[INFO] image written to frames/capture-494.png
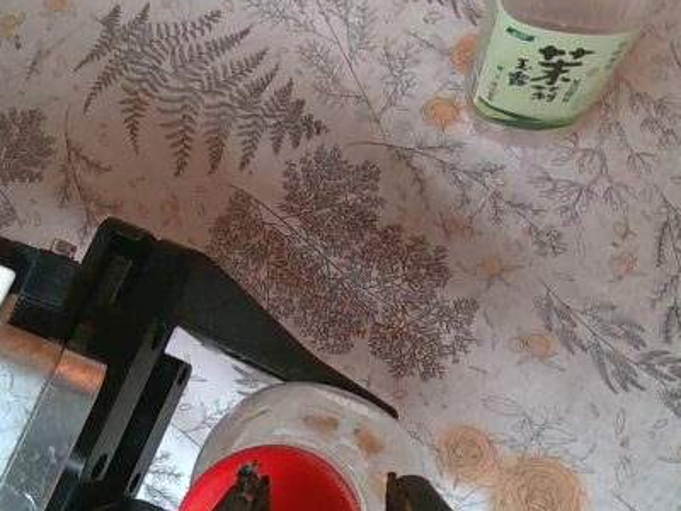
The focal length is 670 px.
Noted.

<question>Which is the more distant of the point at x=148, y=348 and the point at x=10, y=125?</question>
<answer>the point at x=10, y=125</answer>
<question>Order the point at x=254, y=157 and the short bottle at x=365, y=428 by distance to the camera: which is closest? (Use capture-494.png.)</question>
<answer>the short bottle at x=365, y=428</answer>
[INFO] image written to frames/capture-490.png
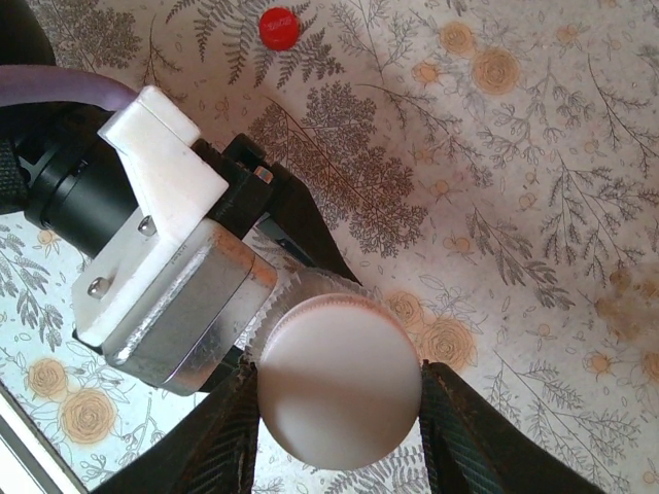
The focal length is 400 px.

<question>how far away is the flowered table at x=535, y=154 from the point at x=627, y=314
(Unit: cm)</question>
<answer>approx. 14.1 cm</answer>
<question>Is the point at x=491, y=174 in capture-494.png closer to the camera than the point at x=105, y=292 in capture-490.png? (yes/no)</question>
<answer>no</answer>
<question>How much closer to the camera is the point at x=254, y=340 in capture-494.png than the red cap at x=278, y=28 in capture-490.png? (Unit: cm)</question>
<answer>11.4 cm</answer>
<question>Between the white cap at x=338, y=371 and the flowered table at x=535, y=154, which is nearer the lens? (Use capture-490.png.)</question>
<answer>the white cap</answer>
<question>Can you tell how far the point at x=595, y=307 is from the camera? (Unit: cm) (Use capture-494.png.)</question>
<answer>approx. 34.9 cm</answer>
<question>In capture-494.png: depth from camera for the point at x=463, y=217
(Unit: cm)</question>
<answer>approx. 36.4 cm</answer>
